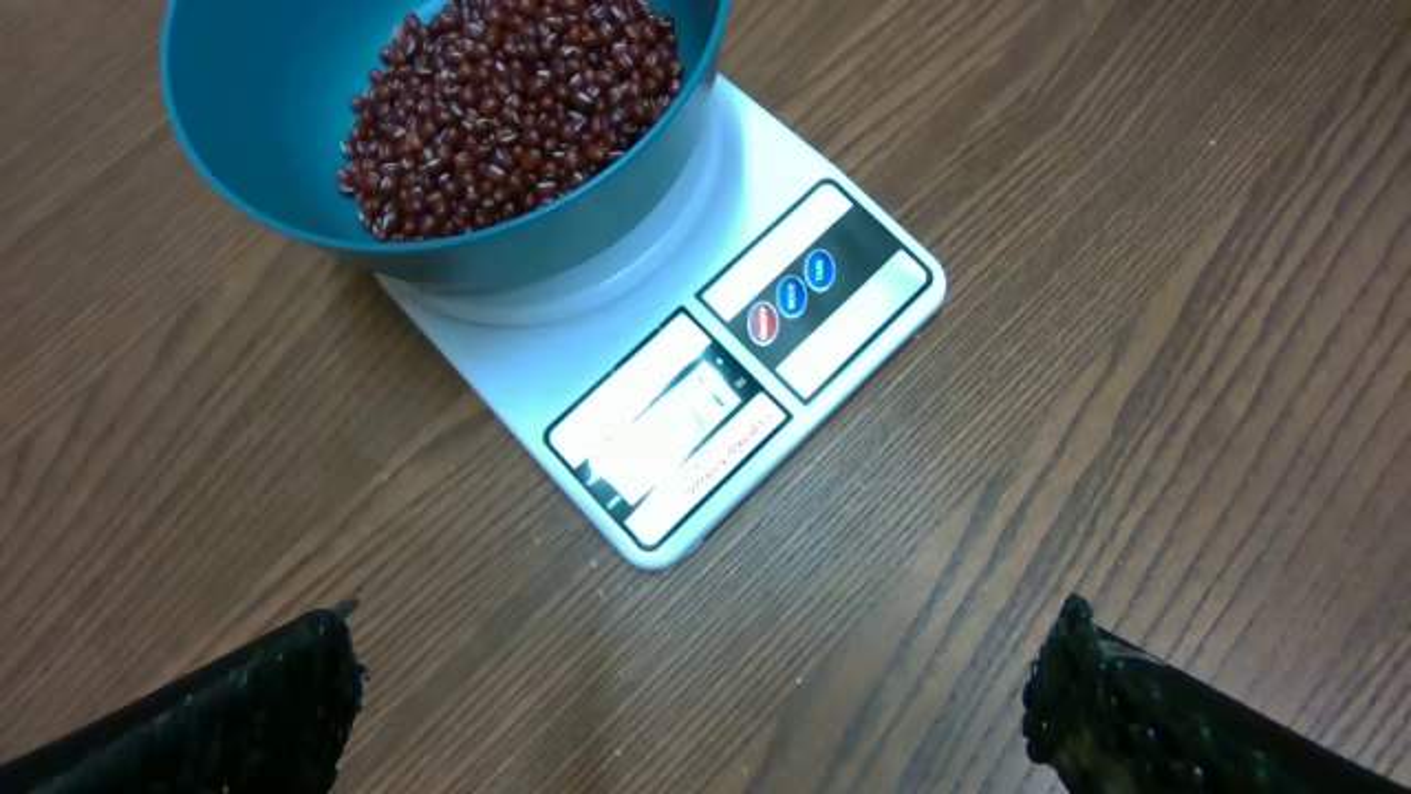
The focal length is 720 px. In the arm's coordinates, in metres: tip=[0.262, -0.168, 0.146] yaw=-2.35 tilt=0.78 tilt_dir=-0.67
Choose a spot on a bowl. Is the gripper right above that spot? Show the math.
Bowl: pixel (267, 65)
Going straight down, the gripper lands at: (750, 643)
Error right in the image ≈ -0.154 m
Error up in the image ≈ 0.178 m
Image right, in the arm's axes = (cos(yaw), sin(yaw)) = (cos(-2.35), sin(-2.35)) = (-0.703, -0.711)
Image up, in the arm's axes = (-sin(yaw), cos(yaw)) = (0.711, -0.703)
Move = error right × image right + error up × image up = -0.154 × (-0.703, -0.711) + 0.178 × (0.711, -0.703) = (0.235, -0.016) m
Target = tip + move = (0.262, -0.168) + (0.235, -0.016) = (0.497, -0.184) m
Distance to move = √(0.235² + (-0.016)²) = 0.236 m
Lined up (within 0.02 m)? 0.236 ≥ 0.02, so no
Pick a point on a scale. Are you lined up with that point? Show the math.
Scale: pixel (664, 365)
Going straight down, the gripper lands at: (750, 643)
Error right in the image ≈ -0.028 m
Error up in the image ≈ 0.091 m
Image right, in the arm's axes = (cos(yaw), sin(yaw)) = (cos(-2.35), sin(-2.35)) = (-0.703, -0.711)
Image up, in the arm's axes = (-sin(yaw), cos(yaw)) = (0.711, -0.703)
Move = error right × image right + error up × image up = -0.028 × (-0.703, -0.711) + 0.091 × (0.711, -0.703) = (0.084, -0.044) m
Target = tip + move = (0.262, -0.168) + (0.084, -0.044) = (0.346, -0.212) m
Distance to move = √(0.084² + (-0.044)²) = 0.095 m
Lined up (within 0.02 m)? 0.095 ≥ 0.02, so no
